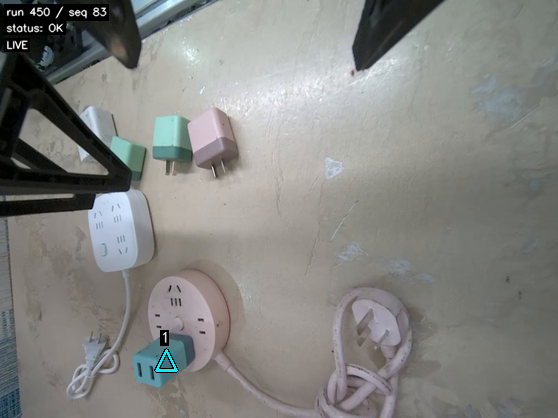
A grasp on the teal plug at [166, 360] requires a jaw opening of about 0.040m.
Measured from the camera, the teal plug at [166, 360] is 0.219m away.
